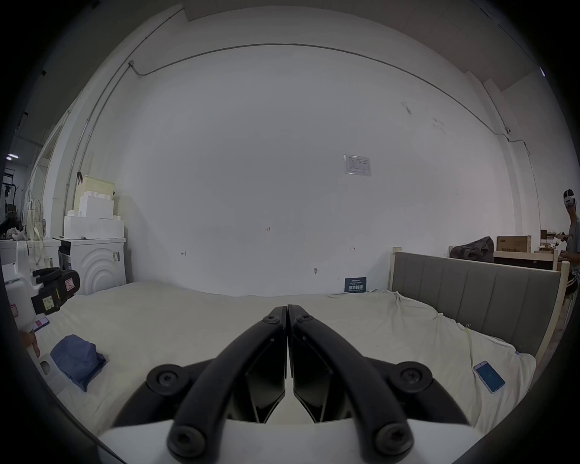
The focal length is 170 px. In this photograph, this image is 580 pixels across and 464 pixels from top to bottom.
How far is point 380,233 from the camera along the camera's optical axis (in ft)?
3.893

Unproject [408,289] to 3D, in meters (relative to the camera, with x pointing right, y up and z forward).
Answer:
(0.736, -0.353, 0.869)

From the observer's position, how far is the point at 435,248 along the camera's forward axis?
121.1 centimetres

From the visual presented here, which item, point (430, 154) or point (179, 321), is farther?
point (430, 154)

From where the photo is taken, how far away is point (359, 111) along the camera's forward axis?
1198 millimetres

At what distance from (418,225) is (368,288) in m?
0.699

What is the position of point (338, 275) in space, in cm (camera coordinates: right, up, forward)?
(34.4, -30.9, 116.5)

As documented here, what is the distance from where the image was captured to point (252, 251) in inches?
44.97

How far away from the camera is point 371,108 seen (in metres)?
1.204

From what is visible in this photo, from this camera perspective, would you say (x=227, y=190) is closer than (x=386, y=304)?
No

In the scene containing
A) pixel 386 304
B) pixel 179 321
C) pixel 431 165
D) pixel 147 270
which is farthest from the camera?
pixel 431 165

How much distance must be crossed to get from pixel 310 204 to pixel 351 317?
29.93 inches

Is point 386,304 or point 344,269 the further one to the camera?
point 344,269

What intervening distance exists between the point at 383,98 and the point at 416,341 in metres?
1.985

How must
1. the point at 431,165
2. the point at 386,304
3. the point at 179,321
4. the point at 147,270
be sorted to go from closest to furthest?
the point at 179,321
the point at 386,304
the point at 147,270
the point at 431,165

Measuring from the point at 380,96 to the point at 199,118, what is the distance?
1.739 meters

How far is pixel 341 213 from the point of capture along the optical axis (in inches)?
46.31

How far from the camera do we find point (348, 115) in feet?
3.912

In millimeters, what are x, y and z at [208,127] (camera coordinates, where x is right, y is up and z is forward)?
(-672, 859, 1141)

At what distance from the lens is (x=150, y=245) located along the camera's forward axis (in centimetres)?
110.8

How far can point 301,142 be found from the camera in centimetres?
117.2

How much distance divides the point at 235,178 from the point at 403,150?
1.449 m

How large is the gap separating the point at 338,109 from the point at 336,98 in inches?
5.24
